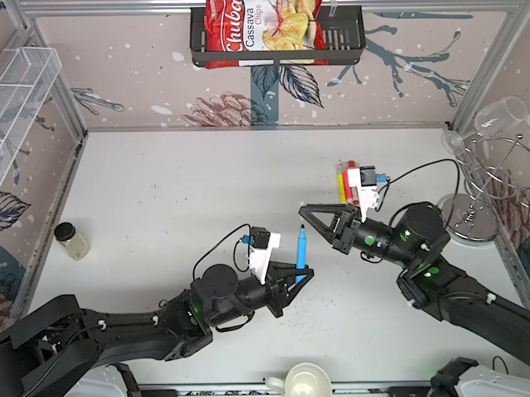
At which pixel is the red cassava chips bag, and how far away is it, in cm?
(246, 26), 89.9 cm
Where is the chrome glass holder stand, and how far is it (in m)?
(503, 173), 1.032 m
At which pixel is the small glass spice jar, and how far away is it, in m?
(76, 245), 0.918 m
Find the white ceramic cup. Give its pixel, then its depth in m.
(307, 386), 0.768 m
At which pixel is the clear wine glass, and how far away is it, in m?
(506, 111), 0.817 m
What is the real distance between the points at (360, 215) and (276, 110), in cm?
63.8
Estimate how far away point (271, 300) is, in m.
0.67
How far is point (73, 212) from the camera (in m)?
1.05
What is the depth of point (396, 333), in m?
0.85
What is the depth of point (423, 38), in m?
1.05
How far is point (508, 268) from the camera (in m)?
0.96
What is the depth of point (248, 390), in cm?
78.2
